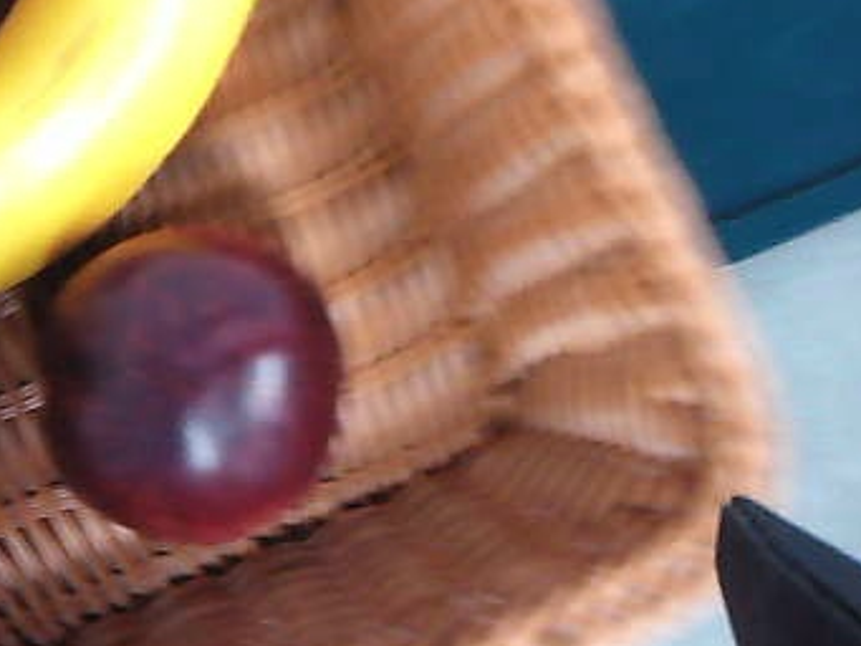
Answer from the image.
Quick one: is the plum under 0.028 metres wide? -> no
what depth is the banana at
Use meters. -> 0.220 metres, roughly.
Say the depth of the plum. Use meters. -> 0.197 metres from the camera.
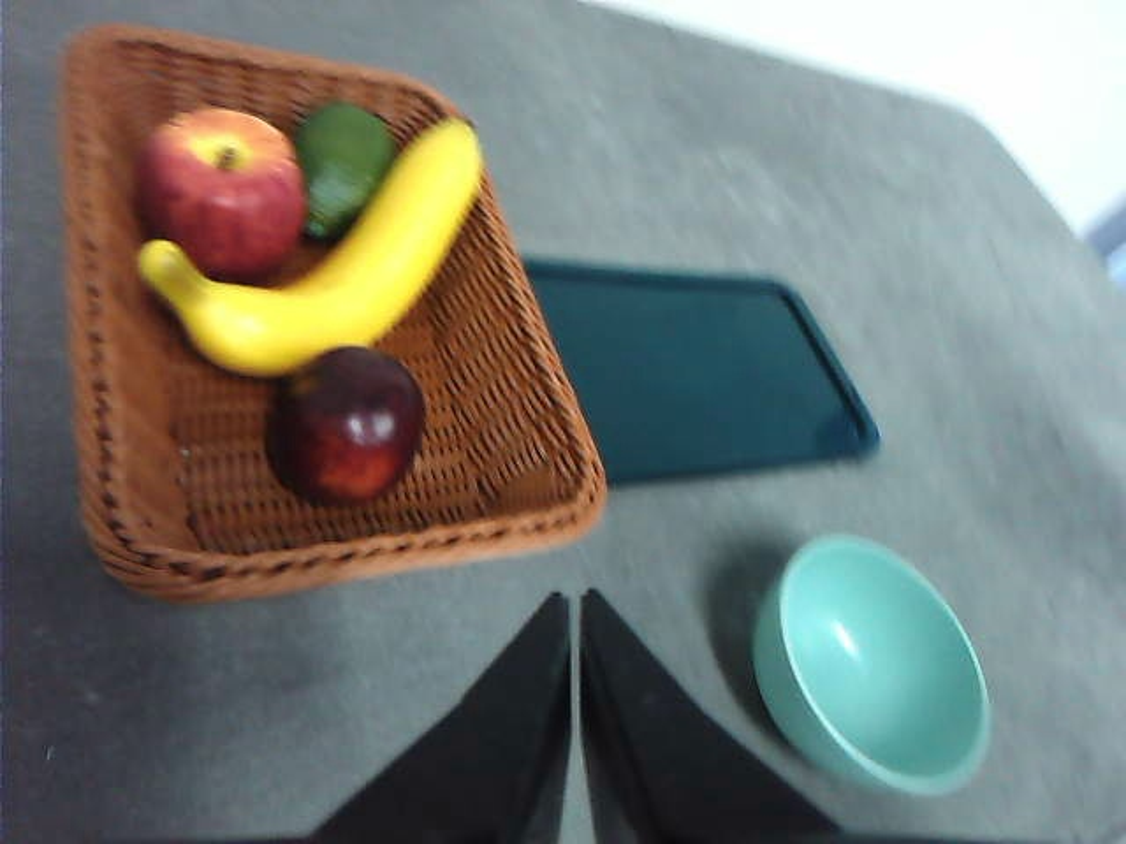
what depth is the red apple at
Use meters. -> 0.332 metres, roughly.
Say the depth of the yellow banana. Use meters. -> 0.372 metres from the camera.
